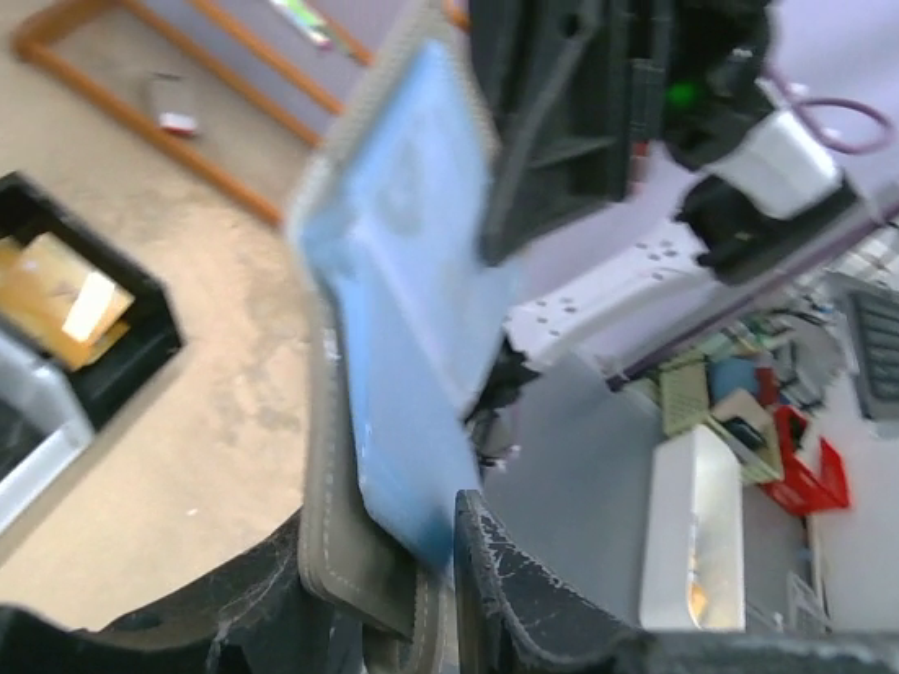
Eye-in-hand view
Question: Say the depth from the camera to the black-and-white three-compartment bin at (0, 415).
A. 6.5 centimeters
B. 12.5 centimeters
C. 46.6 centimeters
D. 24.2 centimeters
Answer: C

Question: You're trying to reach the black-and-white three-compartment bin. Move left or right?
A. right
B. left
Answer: B

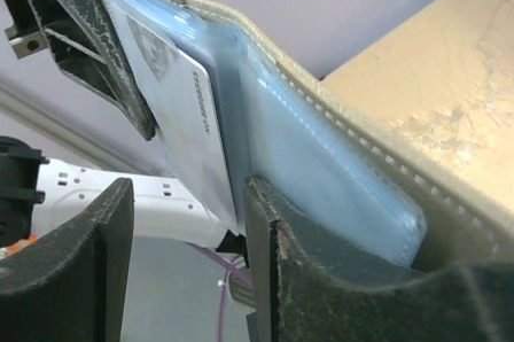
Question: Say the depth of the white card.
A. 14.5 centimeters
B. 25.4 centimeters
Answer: A

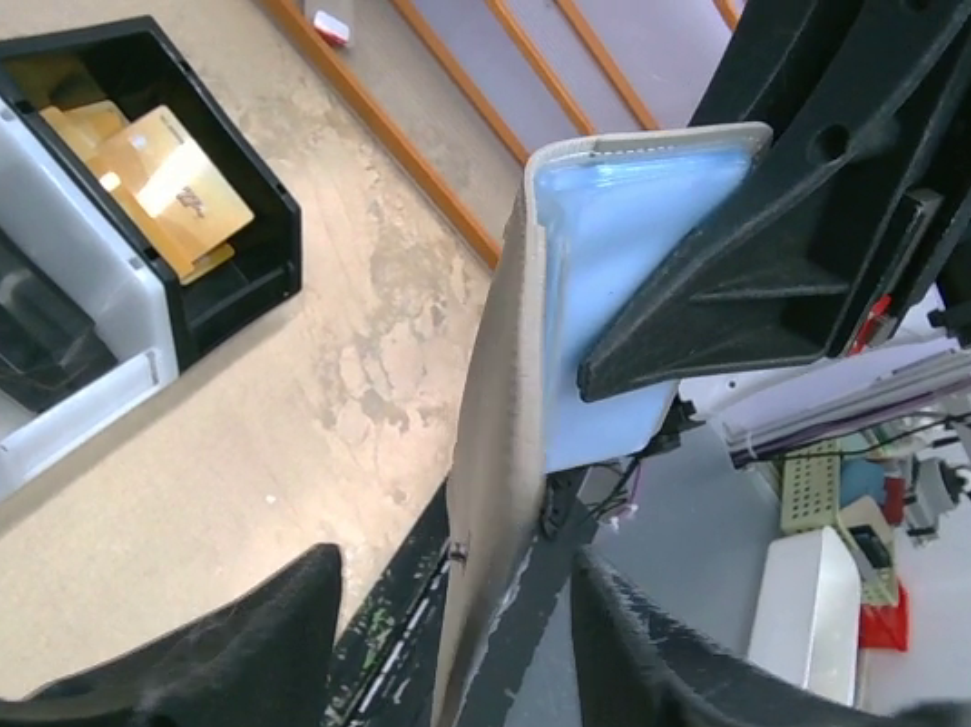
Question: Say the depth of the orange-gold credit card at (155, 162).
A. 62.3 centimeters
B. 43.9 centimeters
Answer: B

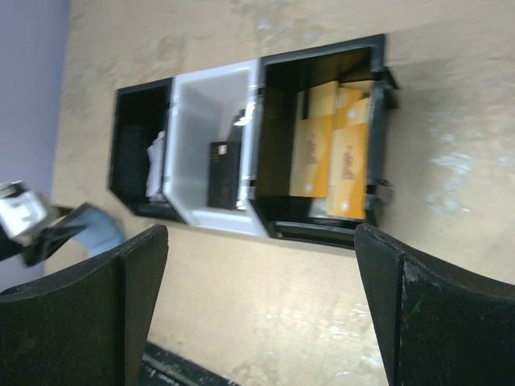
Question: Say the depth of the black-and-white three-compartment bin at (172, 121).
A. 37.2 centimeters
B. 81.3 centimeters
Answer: A

